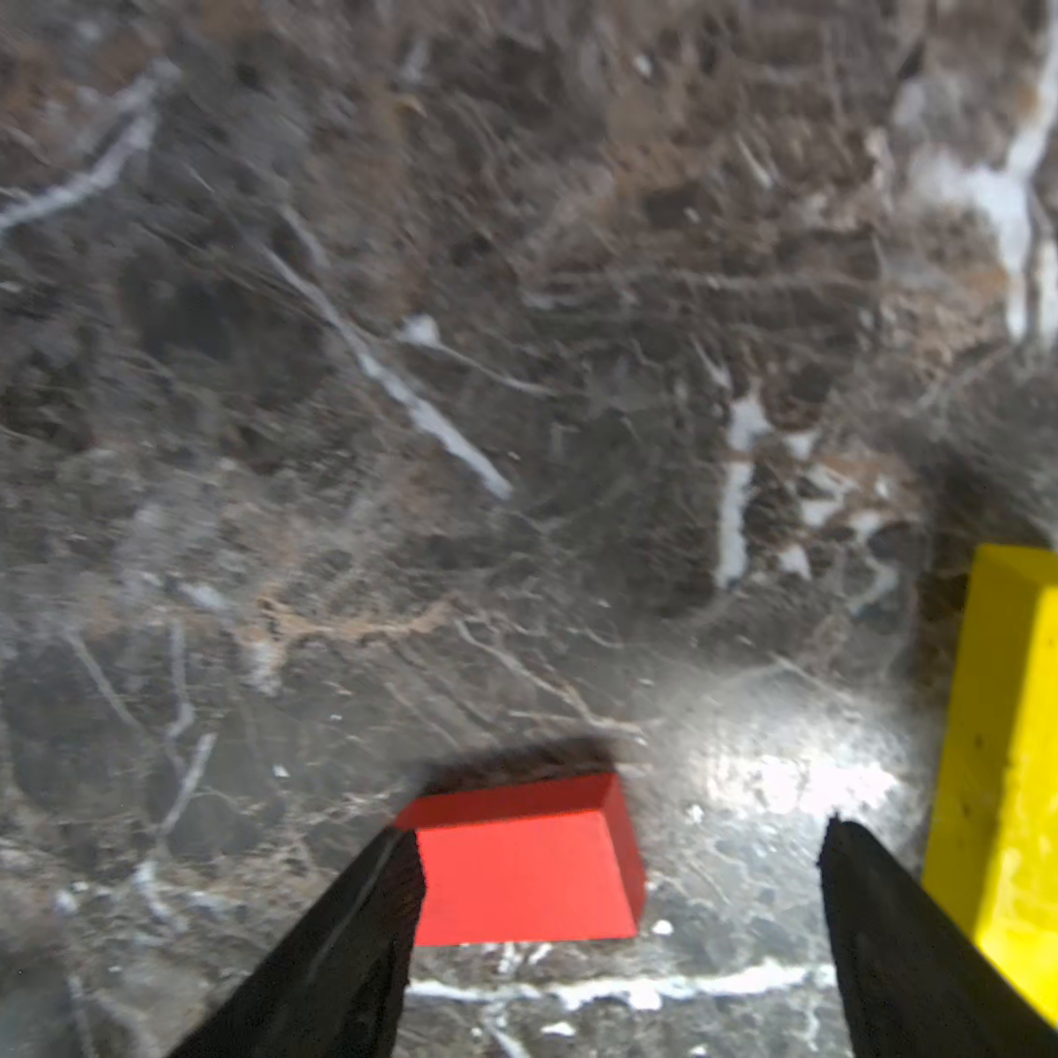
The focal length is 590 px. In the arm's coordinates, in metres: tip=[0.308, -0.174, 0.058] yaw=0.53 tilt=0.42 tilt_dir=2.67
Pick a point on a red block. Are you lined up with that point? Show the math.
Red block: at (529, 853)
Spot straight below the gripper: (657, 723)
Offset right in the image ~ -0.027 m
Offset up in the image ~ -0.026 m
Image right, in the arm's axes = (cos(yaw), sin(yaw)) = (cos(0.53), sin(0.53)) = (0.863, 0.506)
Image up, in the arm's axes = (-sin(yaw), cos(yaw)) = (-0.506, 0.863)
Move = offset right * image right + offset up * image up = -0.027 * (0.863, 0.506) + (-0.026) * (-0.506, 0.863) = (-0.010, -0.036) m
Target = tip + move = (0.308, -0.174) + (-0.010, -0.036) = (0.298, -0.210) m
Distance to move = sqrt((-0.010)**2 + (-0.036)**2) = 0.037 m
Lined up (within 0.02 m)? 0.037 >= 0.02, so no
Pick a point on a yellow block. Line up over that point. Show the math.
Yellow block: at (1052, 629)
Spot straight below the gripper: (657, 723)
Offset right in the image ~ 0.063 m
Offset up in the image ~ 0.035 m
Image right, in the arm's axes = (cos(yaw), sin(yaw)) = (cos(0.53), sin(0.53)) = (0.863, 0.506)
Image up, in the arm's axes = (-sin(yaw), cos(yaw)) = (-0.506, 0.863)
Move = offset right * image right + offset up * image up = 0.063 * (0.863, 0.506) + 0.035 * (-0.506, 0.863) = (0.037, 0.062) m
Target = tip + move = (0.308, -0.174) + (0.037, 0.062) = (0.345, -0.112) m
Distance to move = sqrt(0.037**2 + 0.062**2) = 0.072 m
Lined up before moving (within 0.02 m)? 0.072 >= 0.02, so no
